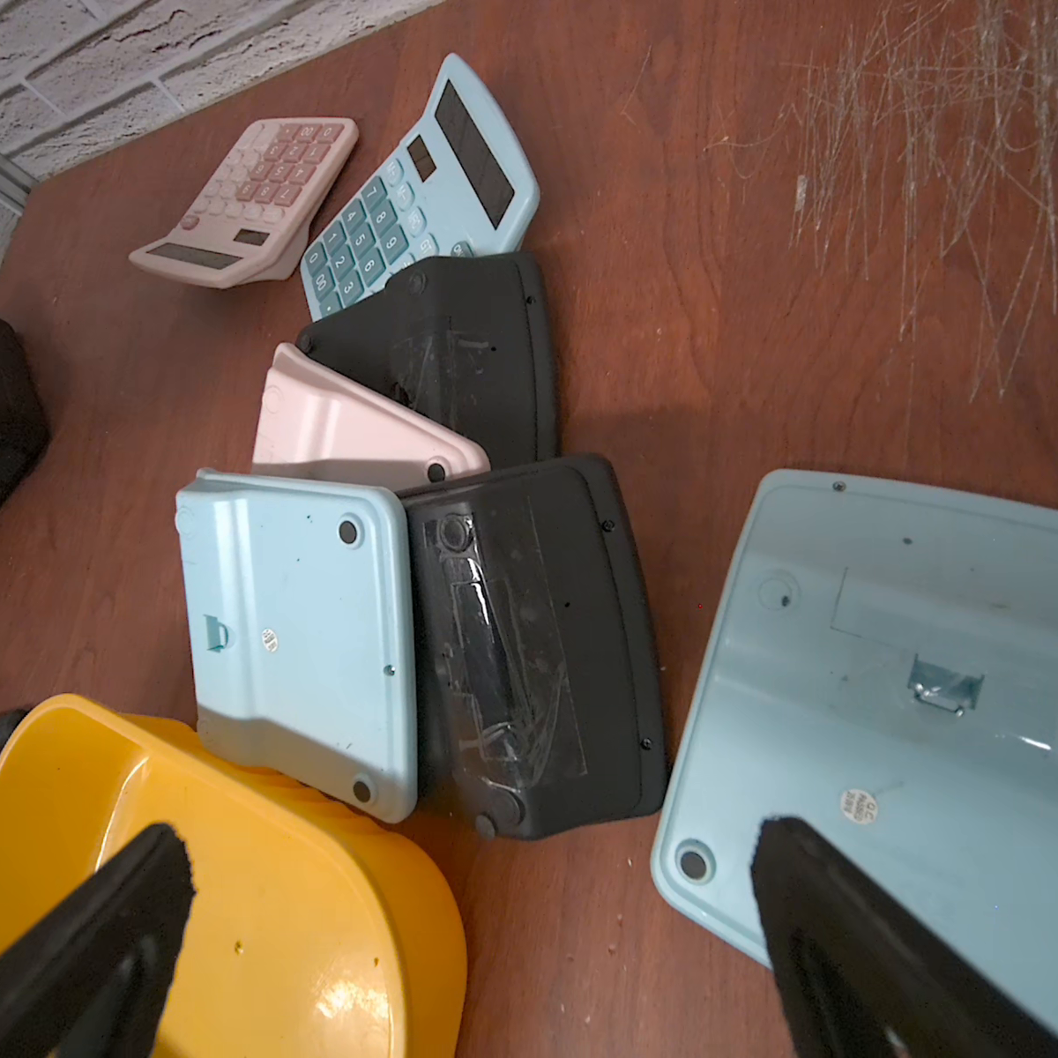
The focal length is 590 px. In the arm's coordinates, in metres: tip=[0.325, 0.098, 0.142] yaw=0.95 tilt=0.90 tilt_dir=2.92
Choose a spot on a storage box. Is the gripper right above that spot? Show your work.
Storage box: at (26, 778)
Where the gripper would land: (641, 800)
Error right in the image ≈ -0.281 m
Error up in the image ≈ 0.001 m
Image right, in the arm's axes = (cos(yaw), sin(yaw)) = (cos(0.95), sin(0.95)) = (0.582, 0.813)
Image up, in the arm's axes = (-sin(yaw), cos(yaw)) = (-0.813, 0.582)
Move = error right * image right + error up * image up = -0.281 * (0.582, 0.813) + 0.001 * (-0.813, 0.582) = (-0.164, -0.228) m
Goal = tip + move = (0.325, 0.098) + (-0.164, -0.228) = (0.161, -0.130) m
Distance to move = sqrt((-0.164)^2 + (-0.228)^2) = 0.281 m
Lined up (within 0.02 m)? 0.281 >= 0.02, so no
